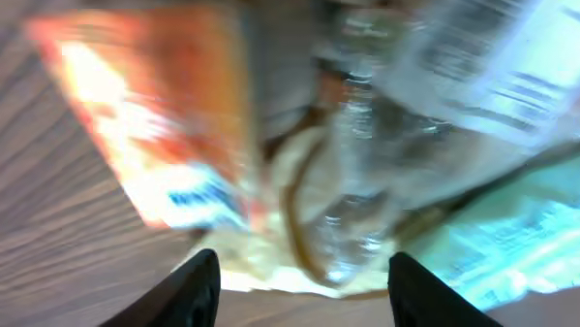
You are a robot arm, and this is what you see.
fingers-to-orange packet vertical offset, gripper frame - Up by 5.8 centimeters.
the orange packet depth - 7.8 centimeters.
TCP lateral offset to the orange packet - Left by 4.0 centimeters.
